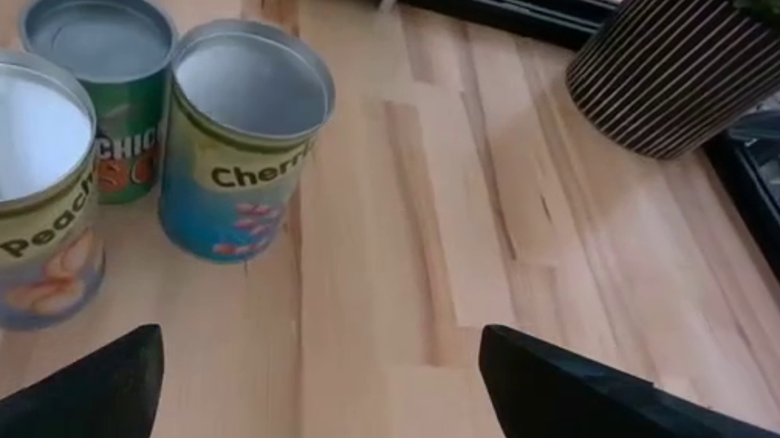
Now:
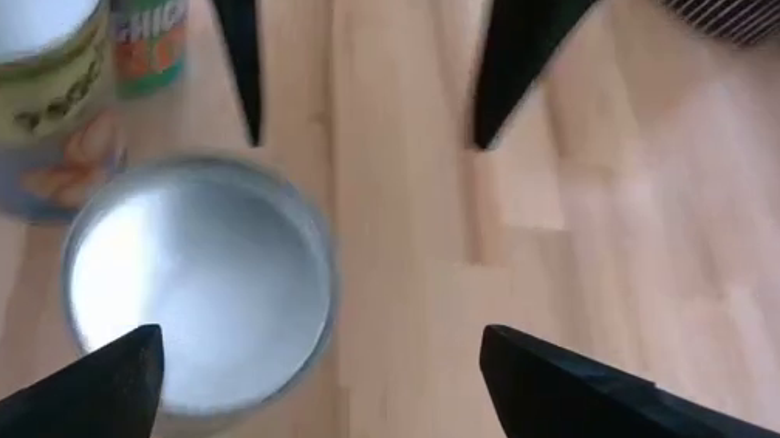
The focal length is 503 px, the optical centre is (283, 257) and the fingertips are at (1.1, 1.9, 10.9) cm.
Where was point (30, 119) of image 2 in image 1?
[16, 246]
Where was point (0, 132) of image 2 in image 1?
out of view
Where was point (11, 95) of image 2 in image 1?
[1, 228]
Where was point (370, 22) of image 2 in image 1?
[334, 135]
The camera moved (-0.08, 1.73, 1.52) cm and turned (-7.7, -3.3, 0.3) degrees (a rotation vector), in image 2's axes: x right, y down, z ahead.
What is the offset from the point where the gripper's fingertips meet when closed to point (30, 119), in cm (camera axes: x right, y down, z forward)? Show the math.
Match in image 1: (16, 246)
Lens distortion: small
With the camera's turn undone = (16, 246) rotated by (7.7, 3.3, -0.3) degrees = (49, 180)
Shift in y = 180 - 119 = 61 px
Pixels from centre = 180 - 257 = -77 px
Depth = (focal length × move down - pixels from centre × move ahead) / shift = (503 × 1.73 - (-77) × 1.52) / 61 = (870.19 - (-117.04)) / 61 = 987.23 / 61 = 16.2 cm
Right of the camera = (x - centre x) × depth / focal length = (30 - 283) × 16.2 / 503 = -8.1 cm
Down from the camera = (y - centre y) × depth / focal length = (119 - 257) × 16.2 / 503 = -4.4 cm
Offset = (right, down, depth) - fingertips = (-8.1, -4.4, 16.2) - (1.1, 1.9, 10.9) = (-9.2, -6.3, 5.3) cm
Between the fingers? no
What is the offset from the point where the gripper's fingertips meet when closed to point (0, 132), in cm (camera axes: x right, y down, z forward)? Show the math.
Match in image 1: out of view, so can't triangulate
Estimated depth ≈ 16.0 cm
Right of the camera = (x - centre x) × depth / focal length = (0 - 283) × 16.0 / 503 = -9.0 cm
Down from the camera = (y - centre y) × depth / focal length = (132 - 257) × 16.0 / 503 = -4.0 cm
Offset = (right, down, depth) - fingertips = (-9.0, -4.0, 16.0) - (1.1, 1.9, 10.9) = (-10.1, -5.9, 5.1) cm
Between the fingers? no
